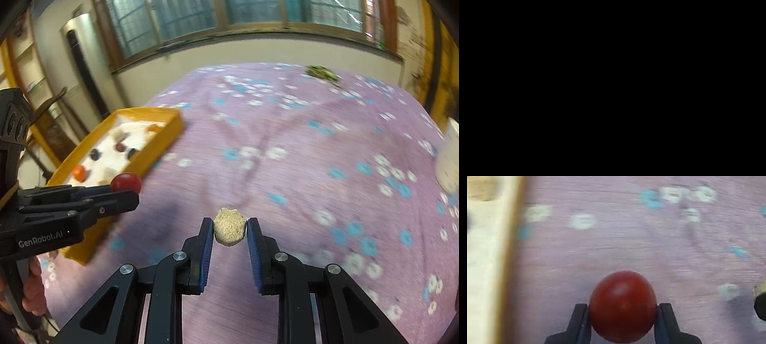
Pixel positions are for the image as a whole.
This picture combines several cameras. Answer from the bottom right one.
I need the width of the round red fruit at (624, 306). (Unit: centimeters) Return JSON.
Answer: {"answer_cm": 2.8}
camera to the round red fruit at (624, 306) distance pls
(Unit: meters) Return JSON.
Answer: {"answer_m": 0.107}
